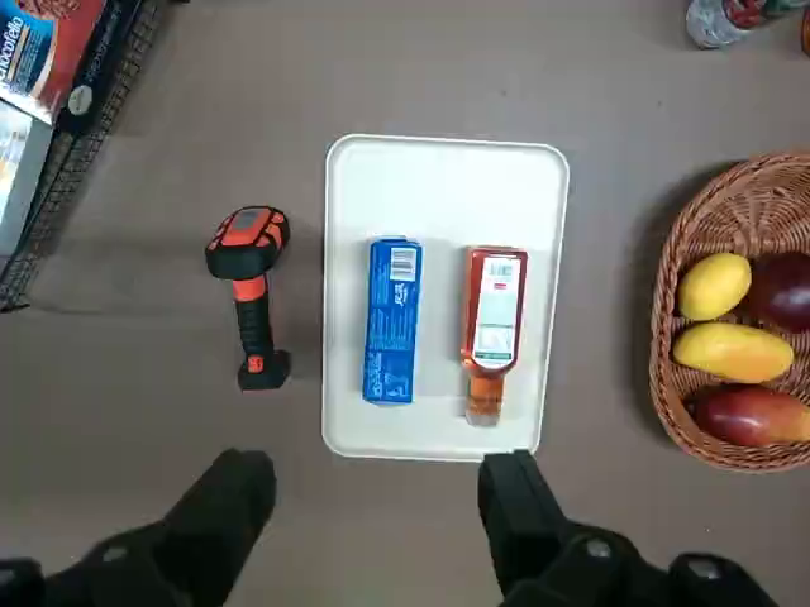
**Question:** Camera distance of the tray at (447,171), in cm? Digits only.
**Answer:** 54

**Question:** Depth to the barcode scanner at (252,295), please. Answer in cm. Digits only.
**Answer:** 49

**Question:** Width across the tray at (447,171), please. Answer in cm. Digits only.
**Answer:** 27

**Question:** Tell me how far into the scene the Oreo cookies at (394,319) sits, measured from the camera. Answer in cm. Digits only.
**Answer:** 51

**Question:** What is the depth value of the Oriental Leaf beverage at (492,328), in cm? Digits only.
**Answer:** 51

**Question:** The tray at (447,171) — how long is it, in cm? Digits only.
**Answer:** 38

